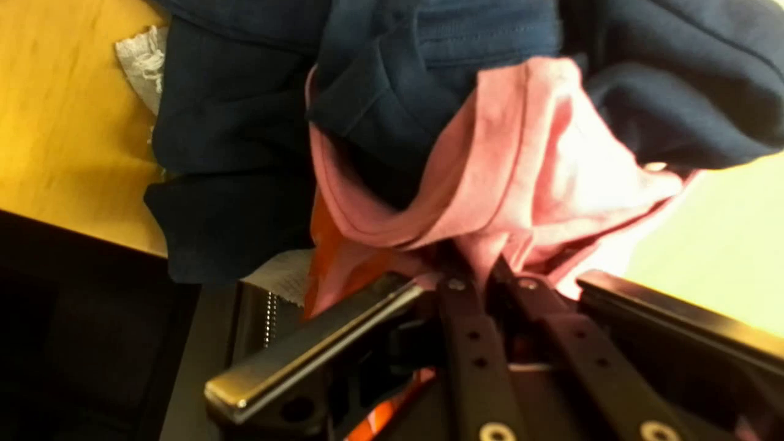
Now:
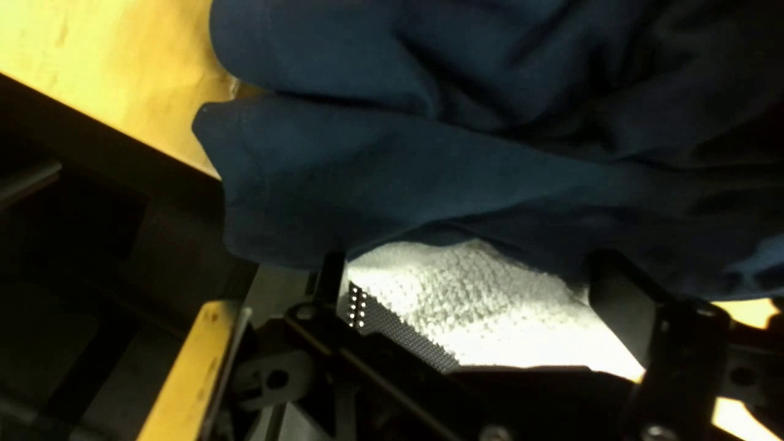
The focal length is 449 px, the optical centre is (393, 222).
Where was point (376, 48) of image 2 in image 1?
[254, 174]
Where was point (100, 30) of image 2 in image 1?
[75, 176]
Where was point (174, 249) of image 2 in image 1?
[90, 332]
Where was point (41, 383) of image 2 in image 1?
out of view
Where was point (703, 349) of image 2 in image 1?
on the gripper
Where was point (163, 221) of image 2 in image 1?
[75, 305]
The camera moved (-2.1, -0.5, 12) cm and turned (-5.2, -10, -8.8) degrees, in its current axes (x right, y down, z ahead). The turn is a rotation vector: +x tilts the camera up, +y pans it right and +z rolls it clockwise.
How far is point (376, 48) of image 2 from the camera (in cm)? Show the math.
Same point in image 1: (254, 174)
Lens distortion: small
With the camera's turn undone = (254, 174) rotated by (5.2, 10, 8.8) degrees = (346, 120)
Disparity in y = 120 − 48 = 72 px
Pixels from centre = 120 − 222 = -102 px
Depth = (focal length × move down − pixels from centre × move ahead) ÷ disparity = (449 × (-0.5) − (-102) × 12) ÷ 72 = (-224.5 − (-1224)) ÷ 72 = 999.5 ÷ 72 = 13.9 cm
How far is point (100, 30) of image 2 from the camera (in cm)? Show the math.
Same point in image 1: (75, 176)
Lens distortion: small
With the camera's turn undone = (75, 176) rotated by (5.2, 10, 8.8) degrees = (189, 102)
Disparity in x = 189 − 100 = 89 px
Pixels from centre = 189 − 393 = -204 px
Depth = (focal length × move right − pixels from centre × move ahead) ÷ disparity = (449 × (-2.1) − (-204) × 12) ÷ 89 = (-942.9 − (-2448)) ÷ 89 = 1505.1 ÷ 89 = 16.9 cm
